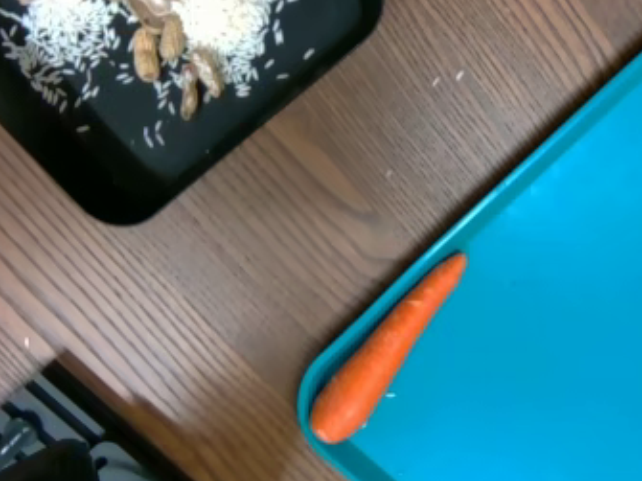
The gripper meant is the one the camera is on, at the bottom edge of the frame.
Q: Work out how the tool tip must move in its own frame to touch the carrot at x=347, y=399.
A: Shift 0.027 meters left, 0.161 meters down and 0.215 meters forward.
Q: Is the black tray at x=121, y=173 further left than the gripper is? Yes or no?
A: Yes.
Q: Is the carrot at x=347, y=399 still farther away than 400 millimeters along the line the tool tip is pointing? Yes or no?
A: No.
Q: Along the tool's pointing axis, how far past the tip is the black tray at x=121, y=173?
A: Approximately 0.256 meters.
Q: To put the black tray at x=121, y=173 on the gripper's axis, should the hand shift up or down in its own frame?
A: Move down.
